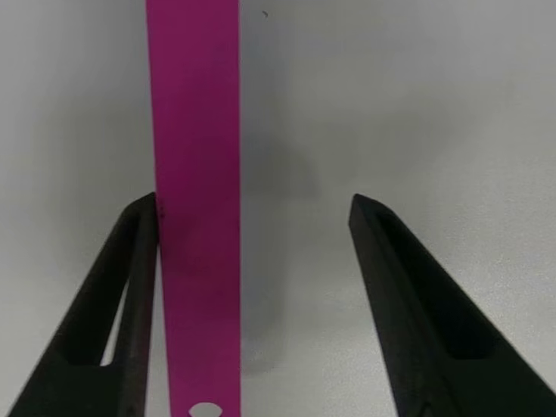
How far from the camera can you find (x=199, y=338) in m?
0.123

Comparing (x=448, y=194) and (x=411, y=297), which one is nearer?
(x=411, y=297)

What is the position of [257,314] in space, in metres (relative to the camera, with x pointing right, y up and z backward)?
(-0.006, -0.032, -0.146)

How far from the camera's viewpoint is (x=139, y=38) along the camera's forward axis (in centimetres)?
12.6

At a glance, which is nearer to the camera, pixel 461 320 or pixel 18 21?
pixel 461 320

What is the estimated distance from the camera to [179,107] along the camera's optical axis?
4.13 inches

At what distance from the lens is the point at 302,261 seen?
5.59 inches

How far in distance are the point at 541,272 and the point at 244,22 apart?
0.349ft

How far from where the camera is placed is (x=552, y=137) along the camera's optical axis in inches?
5.31

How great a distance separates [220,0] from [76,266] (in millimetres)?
88

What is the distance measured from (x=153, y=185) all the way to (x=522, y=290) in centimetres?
10.9

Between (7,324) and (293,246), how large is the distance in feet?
0.311

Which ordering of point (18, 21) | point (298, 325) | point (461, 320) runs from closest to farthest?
point (461, 320)
point (18, 21)
point (298, 325)

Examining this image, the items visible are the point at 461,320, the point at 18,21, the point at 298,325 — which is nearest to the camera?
the point at 461,320

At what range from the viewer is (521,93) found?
0.132 m

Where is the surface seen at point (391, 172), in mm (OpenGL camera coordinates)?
(30, 9, -136)

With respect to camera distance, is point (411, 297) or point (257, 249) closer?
point (411, 297)

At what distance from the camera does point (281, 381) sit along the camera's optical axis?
0.152 metres

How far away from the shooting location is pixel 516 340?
0.150 metres

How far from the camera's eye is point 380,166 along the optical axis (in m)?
0.136

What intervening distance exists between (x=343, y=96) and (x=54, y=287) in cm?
10.2

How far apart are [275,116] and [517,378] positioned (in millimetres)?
84

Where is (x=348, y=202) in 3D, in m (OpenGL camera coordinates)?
(0.019, 0.001, -0.138)
